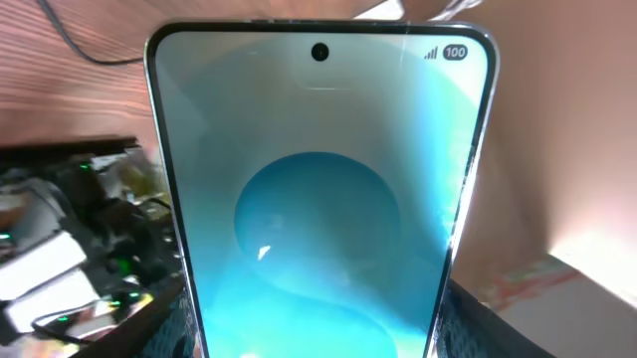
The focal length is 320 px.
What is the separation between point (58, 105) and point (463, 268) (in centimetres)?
103.0

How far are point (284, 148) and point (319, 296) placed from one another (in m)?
0.043

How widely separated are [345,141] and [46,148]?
0.518 meters

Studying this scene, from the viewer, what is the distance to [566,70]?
0.527 meters

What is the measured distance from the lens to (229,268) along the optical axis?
85 mm

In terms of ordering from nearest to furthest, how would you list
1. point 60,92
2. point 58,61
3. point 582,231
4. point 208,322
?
point 208,322, point 58,61, point 60,92, point 582,231

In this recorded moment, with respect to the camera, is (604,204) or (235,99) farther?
(604,204)

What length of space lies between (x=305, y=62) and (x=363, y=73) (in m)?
0.012

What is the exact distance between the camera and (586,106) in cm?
52.2

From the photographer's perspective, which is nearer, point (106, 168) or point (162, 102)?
point (162, 102)

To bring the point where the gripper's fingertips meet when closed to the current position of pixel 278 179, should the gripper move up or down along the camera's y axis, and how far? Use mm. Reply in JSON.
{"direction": "up", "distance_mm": 34}

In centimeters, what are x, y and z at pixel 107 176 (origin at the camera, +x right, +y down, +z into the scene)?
(-37.5, -0.6, 56.8)

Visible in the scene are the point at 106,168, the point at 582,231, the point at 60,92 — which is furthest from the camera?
the point at 582,231

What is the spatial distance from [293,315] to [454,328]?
4.3 cm

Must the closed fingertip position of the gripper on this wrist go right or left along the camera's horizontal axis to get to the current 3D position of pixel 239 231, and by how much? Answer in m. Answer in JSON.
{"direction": "left", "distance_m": 0.019}

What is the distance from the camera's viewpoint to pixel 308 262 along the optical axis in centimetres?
8.5

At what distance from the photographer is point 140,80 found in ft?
1.195

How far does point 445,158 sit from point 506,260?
1082mm

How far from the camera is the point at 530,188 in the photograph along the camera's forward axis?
0.840 m

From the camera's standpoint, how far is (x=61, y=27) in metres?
0.221

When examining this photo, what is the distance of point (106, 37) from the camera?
10.07 inches

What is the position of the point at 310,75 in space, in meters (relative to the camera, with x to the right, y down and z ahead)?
(-0.002, -0.022, 0.066)

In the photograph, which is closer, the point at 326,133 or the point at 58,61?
the point at 326,133

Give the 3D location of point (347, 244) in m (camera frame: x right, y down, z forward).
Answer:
(0.007, 0.016, 0.082)

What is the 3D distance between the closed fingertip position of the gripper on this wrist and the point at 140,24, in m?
0.272

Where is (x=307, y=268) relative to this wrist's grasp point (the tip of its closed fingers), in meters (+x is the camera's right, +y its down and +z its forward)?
(-0.002, -0.010, -0.010)

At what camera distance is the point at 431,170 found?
2.88 inches
